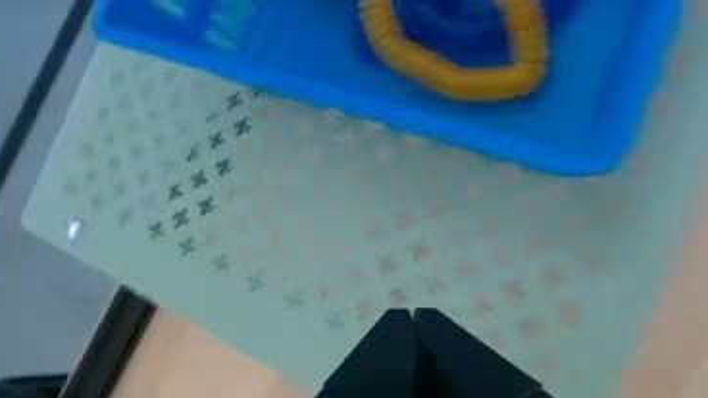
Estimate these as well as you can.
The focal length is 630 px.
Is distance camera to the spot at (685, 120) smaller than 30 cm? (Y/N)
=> Y
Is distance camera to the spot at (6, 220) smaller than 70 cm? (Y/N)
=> N
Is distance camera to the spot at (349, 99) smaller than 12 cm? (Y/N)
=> N
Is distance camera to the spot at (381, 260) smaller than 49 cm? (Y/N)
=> Y
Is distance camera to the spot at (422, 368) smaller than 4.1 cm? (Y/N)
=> N
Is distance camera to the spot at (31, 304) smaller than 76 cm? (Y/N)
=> N
